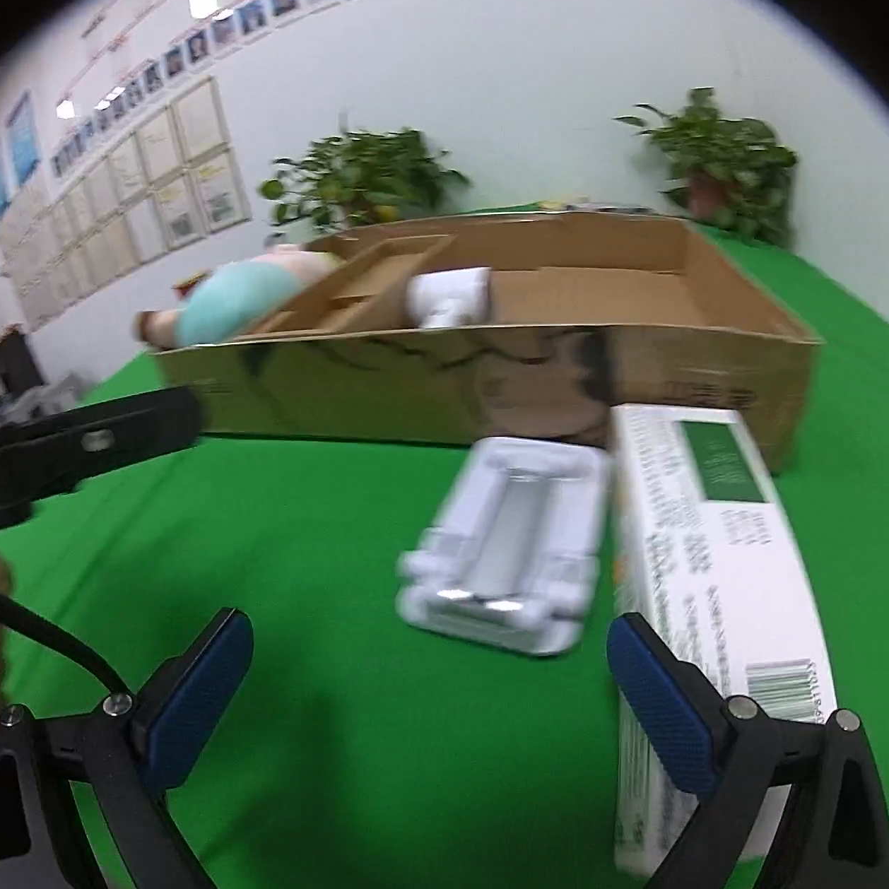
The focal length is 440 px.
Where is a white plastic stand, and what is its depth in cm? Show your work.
Position in the image: (511, 548)
Opposite edges: (429, 527), (598, 557)
Apparent span = √((598 - 429)² + (557 - 527)²) = 172 px
Actual span ≈ 7.0 cm
Distance from the camera = focal length · actual span / apparent span = 440 · 7.0 / 172 = 17.9 cm
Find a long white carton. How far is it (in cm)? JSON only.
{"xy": [716, 561], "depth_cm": 12.3}
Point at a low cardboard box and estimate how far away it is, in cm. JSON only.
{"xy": [672, 377], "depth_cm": 17.4}
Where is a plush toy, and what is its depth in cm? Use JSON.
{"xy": [234, 297], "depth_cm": 28.2}
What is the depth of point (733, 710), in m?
0.062
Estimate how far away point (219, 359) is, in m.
0.246
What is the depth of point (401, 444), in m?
0.264
